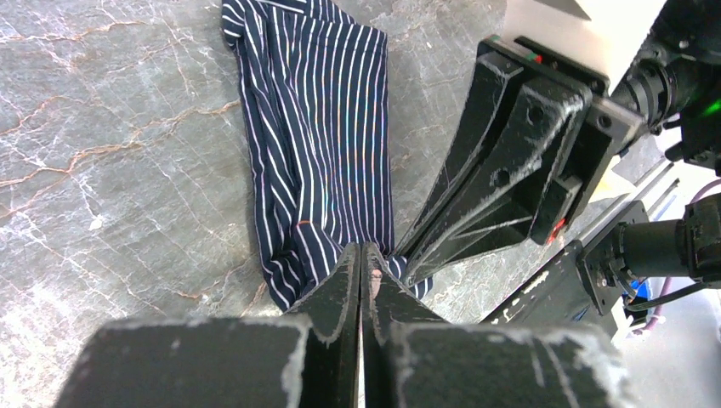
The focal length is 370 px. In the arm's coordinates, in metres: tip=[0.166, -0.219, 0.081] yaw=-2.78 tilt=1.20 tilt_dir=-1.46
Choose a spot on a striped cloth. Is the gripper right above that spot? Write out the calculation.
Striped cloth: at (309, 54)
Going straight down, the gripper lands at: (302, 262)
Offset right in the image ≈ 0.002 m
Offset up in the image ≈ 0.133 m
Image right, in the arm's axes = (cos(yaw), sin(yaw)) = (cos(-2.78), sin(-2.78)) = (-0.935, -0.354)
Image up, in the arm's axes = (-sin(yaw), cos(yaw)) = (0.354, -0.935)
Move = offset right × image right + offset up × image up = 0.002 × (-0.935, -0.354) + 0.133 × (0.354, -0.935) = (0.045, -0.125) m
Target = tip + move = (0.166, -0.219) + (0.045, -0.125) = (0.211, -0.344) m
Length of the move = √(0.045² + (-0.125)²) = 0.133 m
Lined up (within 0.02 m)? 0.133 ≥ 0.02, so no
